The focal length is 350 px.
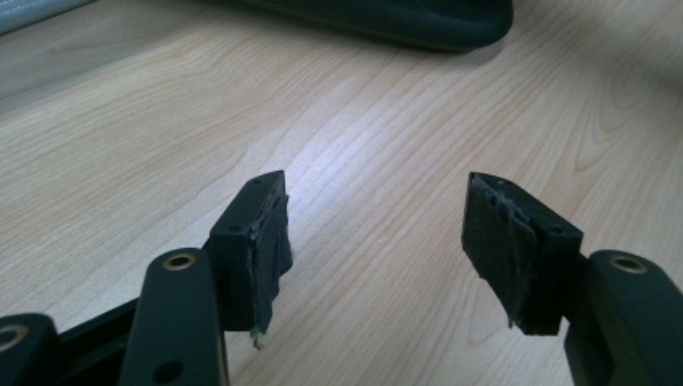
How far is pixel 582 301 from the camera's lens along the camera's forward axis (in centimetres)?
6.9

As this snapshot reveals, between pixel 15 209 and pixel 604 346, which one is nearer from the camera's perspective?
pixel 604 346

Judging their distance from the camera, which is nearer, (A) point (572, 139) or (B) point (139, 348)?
(B) point (139, 348)

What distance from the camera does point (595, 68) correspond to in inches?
9.88

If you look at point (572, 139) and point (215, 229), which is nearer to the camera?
point (215, 229)

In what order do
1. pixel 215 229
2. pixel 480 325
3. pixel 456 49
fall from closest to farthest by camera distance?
pixel 215 229 → pixel 480 325 → pixel 456 49

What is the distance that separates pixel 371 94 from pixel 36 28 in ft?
0.537

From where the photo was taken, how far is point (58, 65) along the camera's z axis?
0.158 meters

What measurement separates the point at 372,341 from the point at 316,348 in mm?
23

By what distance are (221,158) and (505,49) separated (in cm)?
20.1

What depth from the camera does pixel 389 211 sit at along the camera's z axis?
16.5 centimetres

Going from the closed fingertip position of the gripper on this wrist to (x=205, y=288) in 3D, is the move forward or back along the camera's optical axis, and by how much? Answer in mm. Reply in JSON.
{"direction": "back", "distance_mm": 51}

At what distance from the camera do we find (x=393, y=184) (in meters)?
0.172

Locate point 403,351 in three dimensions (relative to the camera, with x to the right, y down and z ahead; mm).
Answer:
(25, 64, 140)

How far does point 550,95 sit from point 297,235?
192mm

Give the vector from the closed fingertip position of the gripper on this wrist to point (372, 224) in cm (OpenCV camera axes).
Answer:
(0.4, 1.2, 4.8)

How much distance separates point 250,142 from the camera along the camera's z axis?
16.3 centimetres

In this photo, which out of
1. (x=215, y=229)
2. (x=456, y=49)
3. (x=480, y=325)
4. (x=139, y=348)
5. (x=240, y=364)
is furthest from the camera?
(x=456, y=49)

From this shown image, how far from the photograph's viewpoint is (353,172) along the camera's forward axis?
0.169m

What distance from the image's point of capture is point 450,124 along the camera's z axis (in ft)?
0.644

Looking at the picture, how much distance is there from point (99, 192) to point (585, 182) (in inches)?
9.71

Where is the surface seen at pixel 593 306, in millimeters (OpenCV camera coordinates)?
(45, 20, 63)

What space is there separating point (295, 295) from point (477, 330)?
0.263 ft

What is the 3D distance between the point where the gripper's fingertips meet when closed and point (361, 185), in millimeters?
56

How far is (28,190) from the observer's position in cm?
13.3

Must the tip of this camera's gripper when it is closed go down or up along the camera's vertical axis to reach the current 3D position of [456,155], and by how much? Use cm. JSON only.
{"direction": "up", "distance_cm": 2.2}

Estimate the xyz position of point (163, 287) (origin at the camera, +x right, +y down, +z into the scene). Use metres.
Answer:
(-0.031, 0.016, 0.061)
